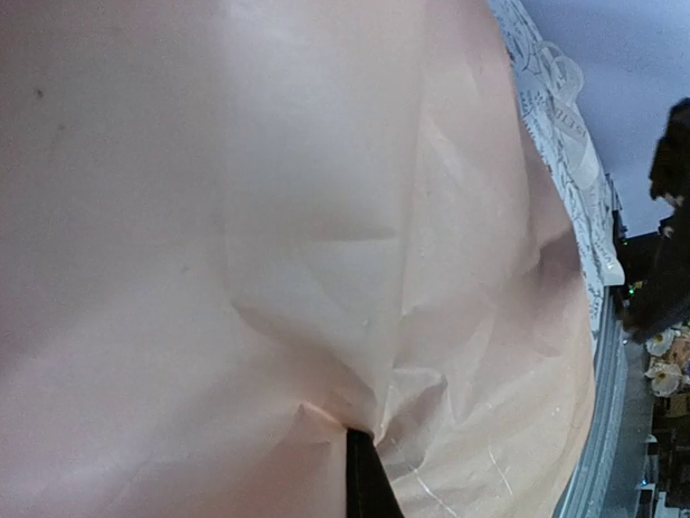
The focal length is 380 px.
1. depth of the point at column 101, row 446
2.5 in.
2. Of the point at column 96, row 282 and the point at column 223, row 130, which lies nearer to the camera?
The point at column 96, row 282.
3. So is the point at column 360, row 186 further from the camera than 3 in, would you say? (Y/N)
Y.
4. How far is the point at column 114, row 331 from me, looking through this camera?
2.9 in.
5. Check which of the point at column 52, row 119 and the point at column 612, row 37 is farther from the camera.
The point at column 612, row 37.
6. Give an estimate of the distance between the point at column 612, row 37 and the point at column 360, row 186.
23.7 in.
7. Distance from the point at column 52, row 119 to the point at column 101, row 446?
3.0 in.
